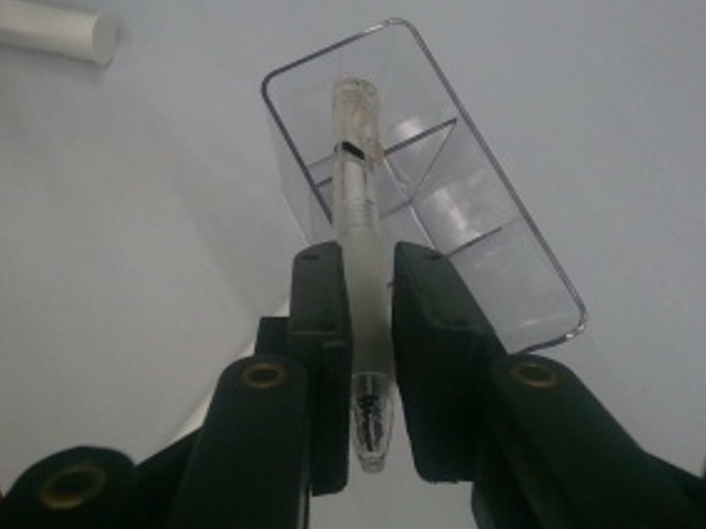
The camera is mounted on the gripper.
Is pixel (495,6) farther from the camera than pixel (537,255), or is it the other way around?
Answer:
pixel (495,6)
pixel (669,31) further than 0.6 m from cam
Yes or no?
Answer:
No.
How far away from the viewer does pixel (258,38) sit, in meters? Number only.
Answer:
0.306
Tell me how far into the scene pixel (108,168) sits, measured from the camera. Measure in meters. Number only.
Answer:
0.284
